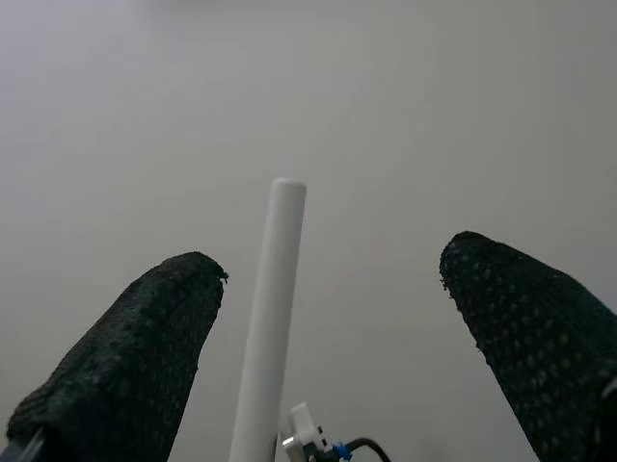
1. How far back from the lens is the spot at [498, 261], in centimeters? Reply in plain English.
The distance from the camera to the spot at [498, 261] is 8 cm.
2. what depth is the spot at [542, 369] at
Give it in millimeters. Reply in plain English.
From where the picture was taken, the spot at [542, 369] is about 66 mm away.
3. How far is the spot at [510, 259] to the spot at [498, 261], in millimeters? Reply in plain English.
The Euclidean distance from the spot at [510, 259] to the spot at [498, 261] measures 2 mm.
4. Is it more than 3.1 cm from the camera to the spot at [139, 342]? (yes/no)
Yes
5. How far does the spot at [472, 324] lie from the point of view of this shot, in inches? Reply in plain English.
The spot at [472, 324] sits 3 in from the camera.
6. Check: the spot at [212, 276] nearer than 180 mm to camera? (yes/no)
Yes
